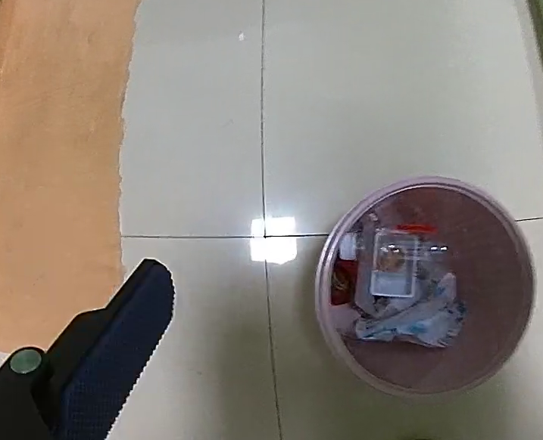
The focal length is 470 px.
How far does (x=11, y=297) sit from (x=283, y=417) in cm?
40.5

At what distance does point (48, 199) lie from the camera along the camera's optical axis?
60.4cm

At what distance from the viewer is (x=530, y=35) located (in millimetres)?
647

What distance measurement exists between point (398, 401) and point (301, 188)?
0.320m

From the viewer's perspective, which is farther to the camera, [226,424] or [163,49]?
[163,49]

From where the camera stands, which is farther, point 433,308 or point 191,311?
point 191,311

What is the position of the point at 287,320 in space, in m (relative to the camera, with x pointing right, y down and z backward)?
(0.017, 0.131, -0.595)

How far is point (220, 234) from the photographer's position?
0.605 meters

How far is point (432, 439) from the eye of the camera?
0.579 meters

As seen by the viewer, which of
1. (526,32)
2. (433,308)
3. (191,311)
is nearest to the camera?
(433,308)

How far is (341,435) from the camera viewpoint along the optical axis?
580mm

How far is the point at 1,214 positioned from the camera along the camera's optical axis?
23.58 inches

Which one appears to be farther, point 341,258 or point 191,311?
point 191,311

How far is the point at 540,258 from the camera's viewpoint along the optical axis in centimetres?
60.8

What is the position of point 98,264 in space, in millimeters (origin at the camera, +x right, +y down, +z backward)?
(-233, 67, -597)

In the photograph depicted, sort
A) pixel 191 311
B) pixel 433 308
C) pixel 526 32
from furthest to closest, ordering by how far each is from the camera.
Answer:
pixel 526 32 > pixel 191 311 > pixel 433 308

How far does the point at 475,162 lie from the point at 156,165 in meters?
0.449

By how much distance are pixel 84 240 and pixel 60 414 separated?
1.874 feet

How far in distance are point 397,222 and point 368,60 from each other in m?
0.253

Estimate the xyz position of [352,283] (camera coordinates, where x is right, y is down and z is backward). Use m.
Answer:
(0.094, 0.077, -0.548)

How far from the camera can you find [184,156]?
61.5 centimetres

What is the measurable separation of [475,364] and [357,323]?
0.155 m

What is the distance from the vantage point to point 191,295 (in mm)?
597
